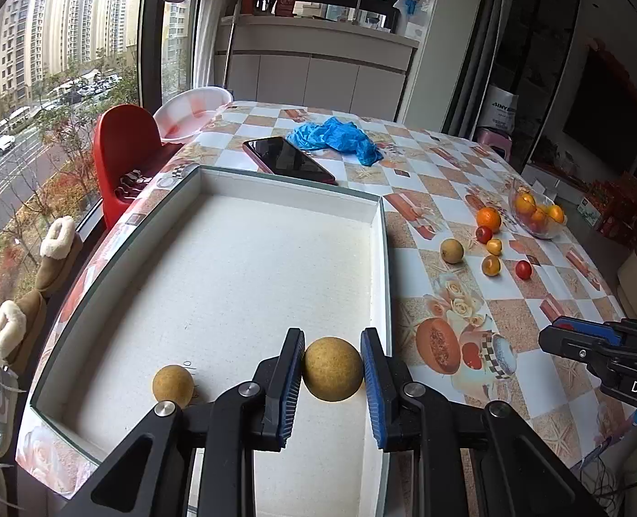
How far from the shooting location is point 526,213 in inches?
14.01

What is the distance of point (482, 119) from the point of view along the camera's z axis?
4.663ft

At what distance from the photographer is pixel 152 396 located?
140 mm

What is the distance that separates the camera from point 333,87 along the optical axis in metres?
1.44

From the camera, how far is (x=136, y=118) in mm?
732

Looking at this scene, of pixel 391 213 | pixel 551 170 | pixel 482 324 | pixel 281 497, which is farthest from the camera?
pixel 551 170

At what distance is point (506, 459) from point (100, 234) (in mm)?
1113

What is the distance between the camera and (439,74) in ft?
4.10

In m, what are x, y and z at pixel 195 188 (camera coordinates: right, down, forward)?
(-0.140, -0.079, 0.290)

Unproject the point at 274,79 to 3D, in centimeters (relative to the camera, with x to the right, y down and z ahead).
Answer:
(-27.2, -104.9, 139.2)

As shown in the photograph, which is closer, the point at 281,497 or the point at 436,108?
the point at 281,497

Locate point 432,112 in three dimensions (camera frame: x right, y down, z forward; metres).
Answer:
(0.675, -0.881, 1.424)

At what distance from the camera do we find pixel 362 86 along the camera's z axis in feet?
4.71

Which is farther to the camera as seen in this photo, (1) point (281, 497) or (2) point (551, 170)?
(2) point (551, 170)

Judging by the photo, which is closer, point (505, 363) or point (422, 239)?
point (505, 363)

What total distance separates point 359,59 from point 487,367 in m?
1.68

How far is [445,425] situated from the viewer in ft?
0.20

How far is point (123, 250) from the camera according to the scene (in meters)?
0.19

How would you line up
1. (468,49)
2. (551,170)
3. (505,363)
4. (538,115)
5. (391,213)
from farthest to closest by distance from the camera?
1. (551,170)
2. (538,115)
3. (468,49)
4. (391,213)
5. (505,363)

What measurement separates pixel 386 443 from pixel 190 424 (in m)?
0.06

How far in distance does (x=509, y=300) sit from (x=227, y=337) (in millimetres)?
280

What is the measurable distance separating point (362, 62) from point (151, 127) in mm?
1191

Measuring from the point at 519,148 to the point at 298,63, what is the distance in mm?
1921
